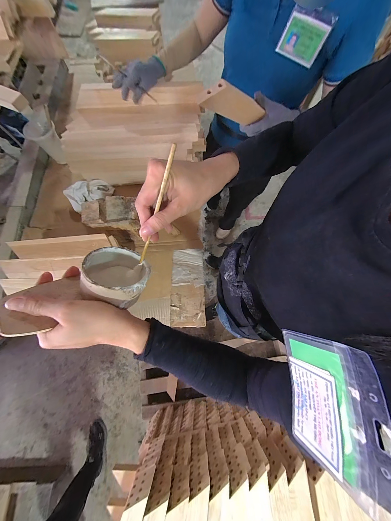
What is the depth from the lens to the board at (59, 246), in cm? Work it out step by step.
Edges: (13, 252), (110, 243)
Real size across the view ≈ 27.8 cm
Size in the image = √((110 - 13)² + (252 - 243)²) = 97 px
Focal length ≈ 180 px
Depth = focal length · real size / size in the image = 180 · 27.8 / 97 = 51.6 cm
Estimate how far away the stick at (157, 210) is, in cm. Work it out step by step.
Edges: (175, 144), (141, 265)
Real size across the view ≈ 15.7 cm
Size in the image = √((175 - 141)² + (265 - 144)²) = 126 px
Depth = focal length · real size / size in the image = 180 · 15.7 / 126 = 22.4 cm
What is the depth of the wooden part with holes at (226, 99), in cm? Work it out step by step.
Edges: (206, 89), (256, 121)
Real size across the view ≈ 15.4 cm
Size in the image = √((256 - 206)² + (121 - 89)²) = 59 px
Depth = focal length · real size / size in the image = 180 · 15.4 / 59 = 47.0 cm
